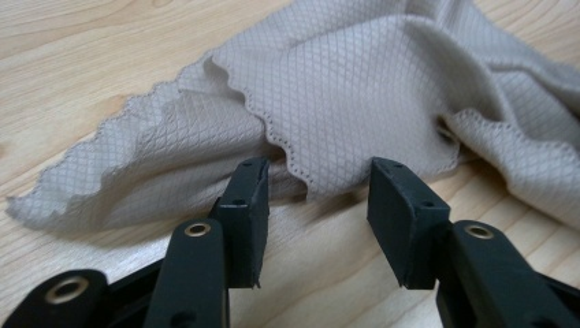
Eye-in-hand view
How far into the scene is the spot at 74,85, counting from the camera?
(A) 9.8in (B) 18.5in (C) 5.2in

C

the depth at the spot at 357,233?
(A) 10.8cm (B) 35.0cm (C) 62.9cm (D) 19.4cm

A

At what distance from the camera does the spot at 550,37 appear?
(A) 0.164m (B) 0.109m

A

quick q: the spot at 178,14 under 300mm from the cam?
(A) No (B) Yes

B

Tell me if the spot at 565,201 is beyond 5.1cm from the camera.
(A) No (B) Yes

B

